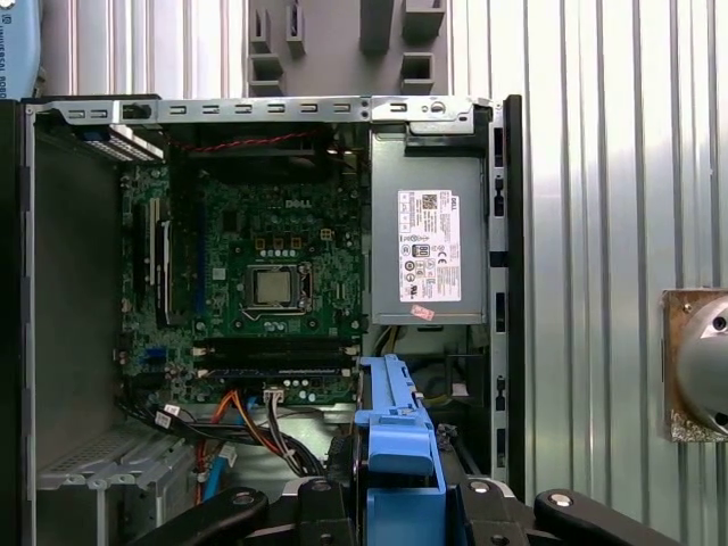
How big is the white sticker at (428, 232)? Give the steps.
True size ≈ 7.7 cm
Opposite edges: (428, 190), (430, 300)
Apparent size = sqrt((430 - 428)^2 + (300 - 190)^2) = 110 px
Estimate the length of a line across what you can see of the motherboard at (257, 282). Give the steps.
True size ≈ 24.2 cm
Opposite edges: (123, 281), (360, 284)
Apparent size = sqrt((360 - 123)^2 + (284 - 281)^2) = 237 px
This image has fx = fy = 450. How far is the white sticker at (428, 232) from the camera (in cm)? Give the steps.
Depth = focal length * true size / apparent size = 450 * 7.7 / 110 = 31.5 cm
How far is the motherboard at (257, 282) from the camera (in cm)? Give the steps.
Depth = focal length * true size / apparent size = 450 * 24.2 / 237 = 45.9 cm
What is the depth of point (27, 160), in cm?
30.6
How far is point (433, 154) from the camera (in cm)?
31.3
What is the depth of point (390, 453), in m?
0.121
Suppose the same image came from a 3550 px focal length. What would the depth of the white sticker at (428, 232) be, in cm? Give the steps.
Depth = focal length * true size / apparent size = 3550 * 7.7 / 110 = 248.5 cm
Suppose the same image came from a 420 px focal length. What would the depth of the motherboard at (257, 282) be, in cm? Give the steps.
Depth = focal length * true size / apparent size = 420 * 24.2 / 237 = 42.9 cm
